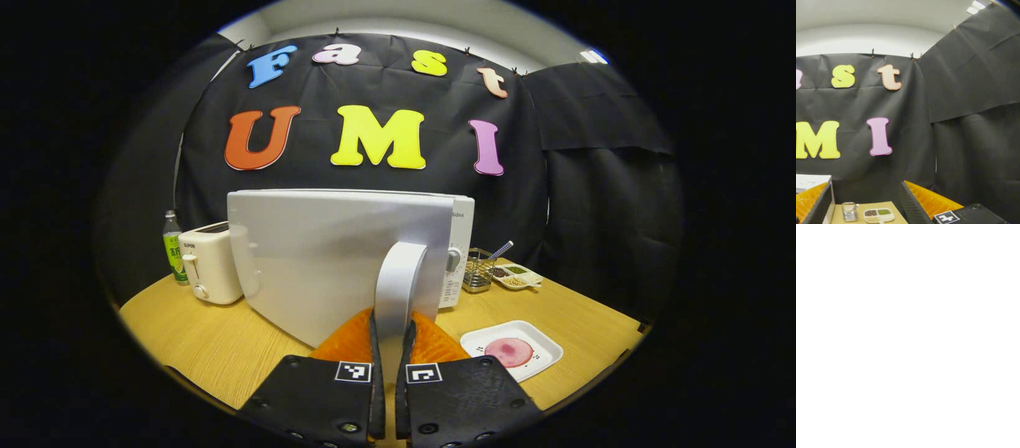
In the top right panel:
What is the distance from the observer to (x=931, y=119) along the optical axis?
45.99 inches

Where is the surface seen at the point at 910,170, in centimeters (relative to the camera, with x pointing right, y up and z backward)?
(4.8, -49.6, -97.4)

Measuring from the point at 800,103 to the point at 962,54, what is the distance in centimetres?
128.4

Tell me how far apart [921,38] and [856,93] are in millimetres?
1575

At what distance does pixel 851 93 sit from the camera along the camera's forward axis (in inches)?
39.68

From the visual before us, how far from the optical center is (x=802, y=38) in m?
1.245

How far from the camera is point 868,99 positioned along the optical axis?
40.59 inches

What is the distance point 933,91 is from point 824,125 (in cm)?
93.0

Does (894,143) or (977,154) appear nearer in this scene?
(977,154)

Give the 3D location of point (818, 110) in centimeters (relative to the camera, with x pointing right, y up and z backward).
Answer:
(-64.4, 3.1, -85.9)

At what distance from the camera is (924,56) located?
1.309 metres

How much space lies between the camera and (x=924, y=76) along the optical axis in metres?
1.309

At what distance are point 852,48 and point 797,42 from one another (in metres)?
0.824

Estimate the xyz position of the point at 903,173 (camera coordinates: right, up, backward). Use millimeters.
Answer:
(-6, -518, -951)

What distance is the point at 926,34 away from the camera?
2003 millimetres

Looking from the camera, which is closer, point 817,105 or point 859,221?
point 859,221

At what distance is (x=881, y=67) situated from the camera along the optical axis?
1.198 metres

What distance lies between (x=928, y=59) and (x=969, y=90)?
59.7 cm

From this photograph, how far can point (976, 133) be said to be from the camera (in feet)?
2.562

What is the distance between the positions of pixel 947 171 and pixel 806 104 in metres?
1.211

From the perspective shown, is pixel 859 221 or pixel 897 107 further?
pixel 897 107

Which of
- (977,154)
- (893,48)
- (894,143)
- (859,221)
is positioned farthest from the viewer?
(893,48)

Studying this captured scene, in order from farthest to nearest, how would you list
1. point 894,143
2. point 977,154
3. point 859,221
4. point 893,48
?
point 893,48 > point 894,143 > point 977,154 > point 859,221
